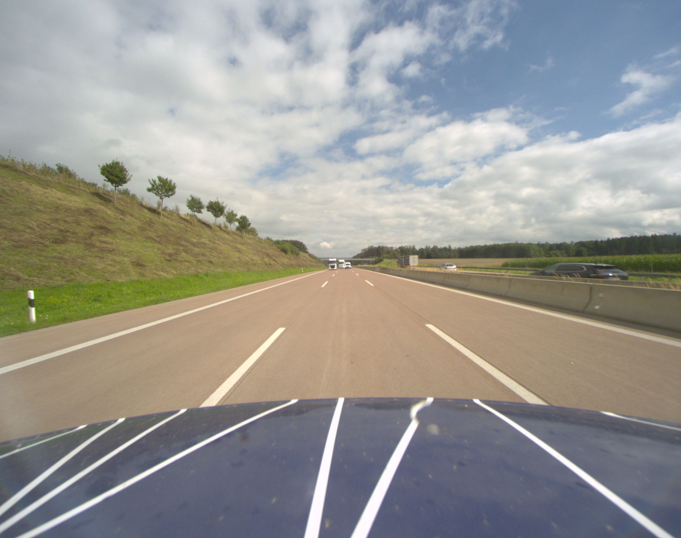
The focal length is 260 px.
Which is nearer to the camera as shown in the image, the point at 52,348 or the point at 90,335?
the point at 52,348

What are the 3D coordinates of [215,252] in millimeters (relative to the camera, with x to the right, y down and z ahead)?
(-16645, -2159, 35090)

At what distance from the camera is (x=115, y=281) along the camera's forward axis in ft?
51.1

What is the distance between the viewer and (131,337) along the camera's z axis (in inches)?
259

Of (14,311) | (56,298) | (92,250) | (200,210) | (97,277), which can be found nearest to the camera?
(14,311)

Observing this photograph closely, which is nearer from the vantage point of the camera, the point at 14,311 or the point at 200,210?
the point at 14,311

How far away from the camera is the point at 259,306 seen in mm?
10899

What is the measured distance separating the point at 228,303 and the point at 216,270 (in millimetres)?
18523

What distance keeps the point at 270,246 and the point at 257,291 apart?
6432 cm

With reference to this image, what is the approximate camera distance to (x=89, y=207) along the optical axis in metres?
23.7

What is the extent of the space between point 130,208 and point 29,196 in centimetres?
1213

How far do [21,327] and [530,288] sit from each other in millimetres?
15802

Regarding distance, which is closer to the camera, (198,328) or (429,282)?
(198,328)

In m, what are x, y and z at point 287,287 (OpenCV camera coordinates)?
(-3.96, 1.36, 19.55)

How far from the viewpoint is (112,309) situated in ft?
34.7

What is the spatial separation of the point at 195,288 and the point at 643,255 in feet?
196

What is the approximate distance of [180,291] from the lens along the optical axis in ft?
59.1

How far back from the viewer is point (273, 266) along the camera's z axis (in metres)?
51.1

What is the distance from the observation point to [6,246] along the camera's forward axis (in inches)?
503

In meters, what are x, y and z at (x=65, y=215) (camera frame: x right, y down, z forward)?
(-20.29, -3.98, 19.46)

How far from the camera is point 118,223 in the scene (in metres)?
24.3

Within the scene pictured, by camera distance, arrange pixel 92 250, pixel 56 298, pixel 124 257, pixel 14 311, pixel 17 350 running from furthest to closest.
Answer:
pixel 124 257, pixel 92 250, pixel 56 298, pixel 14 311, pixel 17 350

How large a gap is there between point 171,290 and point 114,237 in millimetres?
8315
